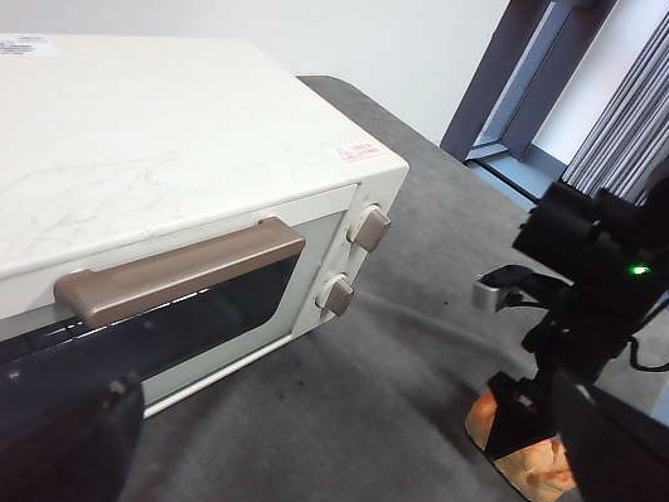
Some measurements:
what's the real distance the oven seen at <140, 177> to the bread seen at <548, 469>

About 39.9cm.

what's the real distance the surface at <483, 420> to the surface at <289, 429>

About 17.5cm.

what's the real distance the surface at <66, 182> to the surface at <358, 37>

About 98.1cm.

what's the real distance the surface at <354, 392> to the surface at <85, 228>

About 32.7cm.

